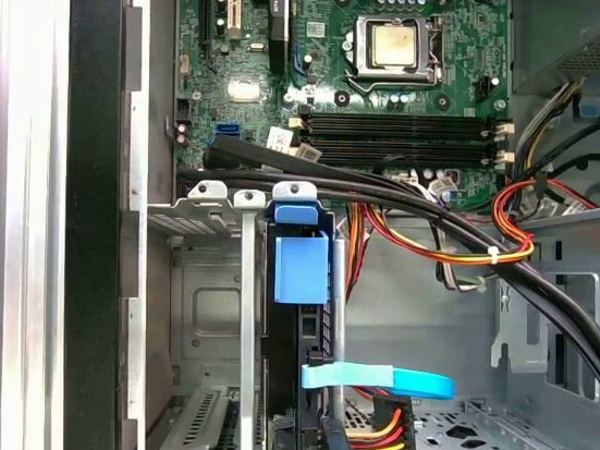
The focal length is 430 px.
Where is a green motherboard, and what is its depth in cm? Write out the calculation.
Pixel: (229, 85)
Edges: (179, 82), (507, 82)
Size in pixels = 507 − 179 = 328 px
True size ≈ 24.5 cm
Depth = focal length × true size / size in pixels = 430 × 24.5 / 328 = 32.1 cm
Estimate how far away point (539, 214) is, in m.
0.314
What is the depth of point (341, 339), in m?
0.180
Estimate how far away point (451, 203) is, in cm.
31.7
